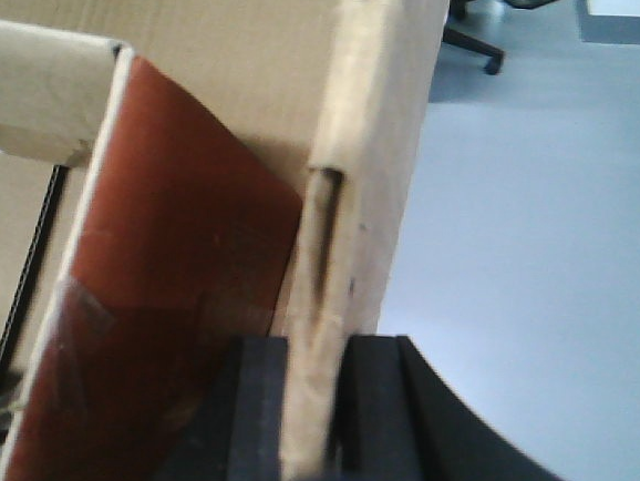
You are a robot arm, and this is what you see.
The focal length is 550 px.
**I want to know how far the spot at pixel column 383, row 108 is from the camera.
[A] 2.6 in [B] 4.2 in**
B

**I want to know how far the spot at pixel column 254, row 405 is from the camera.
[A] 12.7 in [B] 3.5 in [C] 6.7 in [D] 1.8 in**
B

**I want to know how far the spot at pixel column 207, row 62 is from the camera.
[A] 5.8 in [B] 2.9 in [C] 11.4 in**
C

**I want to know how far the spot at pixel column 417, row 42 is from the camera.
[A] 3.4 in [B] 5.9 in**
B

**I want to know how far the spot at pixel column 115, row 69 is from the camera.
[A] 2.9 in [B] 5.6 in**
B

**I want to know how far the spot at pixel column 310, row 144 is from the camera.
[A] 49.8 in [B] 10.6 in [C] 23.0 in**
B

